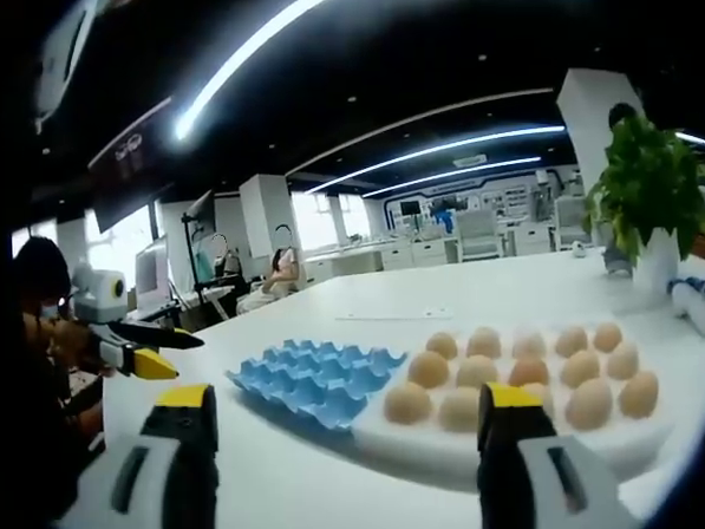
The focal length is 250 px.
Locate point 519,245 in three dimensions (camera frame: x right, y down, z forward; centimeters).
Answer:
(167.7, -21.1, 209.3)

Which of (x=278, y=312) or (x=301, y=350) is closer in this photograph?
(x=301, y=350)

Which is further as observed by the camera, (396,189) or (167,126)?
(396,189)

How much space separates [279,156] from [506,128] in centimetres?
435.2

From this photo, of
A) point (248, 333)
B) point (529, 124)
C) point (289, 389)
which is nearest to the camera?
point (289, 389)

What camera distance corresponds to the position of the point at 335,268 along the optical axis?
137.76 inches

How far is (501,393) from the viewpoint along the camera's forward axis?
3.16 inches

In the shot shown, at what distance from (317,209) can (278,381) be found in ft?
18.89

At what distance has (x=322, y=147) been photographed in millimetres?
4021

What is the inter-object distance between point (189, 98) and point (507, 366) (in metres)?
3.01

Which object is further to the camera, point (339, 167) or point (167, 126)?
point (339, 167)

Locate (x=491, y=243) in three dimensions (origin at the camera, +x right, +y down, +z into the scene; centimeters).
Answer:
(140.2, -21.8, 221.7)

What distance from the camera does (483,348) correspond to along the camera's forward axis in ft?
0.75

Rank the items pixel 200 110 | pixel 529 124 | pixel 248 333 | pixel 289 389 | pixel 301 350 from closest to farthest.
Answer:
pixel 289 389 → pixel 301 350 → pixel 248 333 → pixel 200 110 → pixel 529 124

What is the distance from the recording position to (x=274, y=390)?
0.898ft

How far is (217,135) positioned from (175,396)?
143.75 inches

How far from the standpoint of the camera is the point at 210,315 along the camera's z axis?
200.8cm

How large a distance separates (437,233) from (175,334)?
2820mm

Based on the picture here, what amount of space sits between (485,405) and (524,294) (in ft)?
1.62

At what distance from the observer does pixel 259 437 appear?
206 mm

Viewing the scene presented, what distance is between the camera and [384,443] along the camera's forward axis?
159 millimetres

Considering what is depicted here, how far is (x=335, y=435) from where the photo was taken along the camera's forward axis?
0.20m

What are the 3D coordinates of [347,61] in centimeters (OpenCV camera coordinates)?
(-3.7, -210.7, 193.9)
